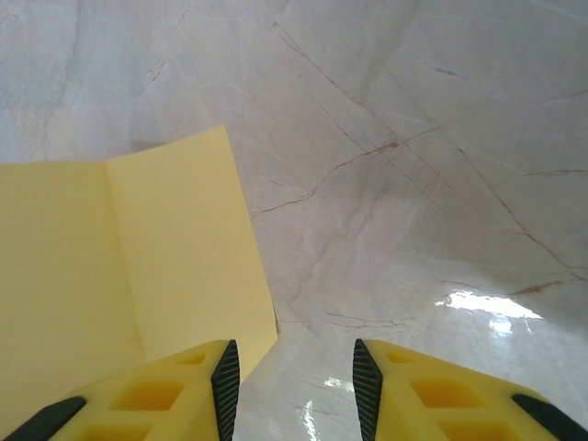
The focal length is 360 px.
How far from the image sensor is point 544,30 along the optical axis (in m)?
0.08

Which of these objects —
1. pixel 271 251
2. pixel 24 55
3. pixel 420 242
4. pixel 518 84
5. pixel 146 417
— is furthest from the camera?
pixel 24 55

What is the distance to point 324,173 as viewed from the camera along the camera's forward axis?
0.13m

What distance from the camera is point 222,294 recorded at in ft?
0.61

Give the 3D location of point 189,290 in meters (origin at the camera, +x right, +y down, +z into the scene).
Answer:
(-0.056, 0.039, 0.202)

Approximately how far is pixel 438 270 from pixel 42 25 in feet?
0.94

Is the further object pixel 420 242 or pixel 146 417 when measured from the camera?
pixel 420 242

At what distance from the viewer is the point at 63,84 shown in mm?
248

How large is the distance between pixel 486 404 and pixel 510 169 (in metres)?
0.06

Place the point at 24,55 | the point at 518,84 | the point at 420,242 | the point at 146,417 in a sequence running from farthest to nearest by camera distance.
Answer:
the point at 24,55
the point at 420,242
the point at 518,84
the point at 146,417

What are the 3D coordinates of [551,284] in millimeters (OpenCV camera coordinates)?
(67, 16, 91)

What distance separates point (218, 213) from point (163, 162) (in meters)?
0.05

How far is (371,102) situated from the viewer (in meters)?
0.11

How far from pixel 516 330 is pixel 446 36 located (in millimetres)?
82

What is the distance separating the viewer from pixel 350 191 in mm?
122

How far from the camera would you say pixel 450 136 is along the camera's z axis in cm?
9.6

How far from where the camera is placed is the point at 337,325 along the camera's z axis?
0.15 m

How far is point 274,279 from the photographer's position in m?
0.16

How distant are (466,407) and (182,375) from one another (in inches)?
2.13

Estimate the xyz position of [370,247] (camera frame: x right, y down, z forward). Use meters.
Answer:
(0.028, 0.009, 0.124)

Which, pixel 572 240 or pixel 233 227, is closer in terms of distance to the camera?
pixel 572 240

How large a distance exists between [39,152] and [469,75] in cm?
36.6

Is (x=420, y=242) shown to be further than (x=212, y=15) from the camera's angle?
No
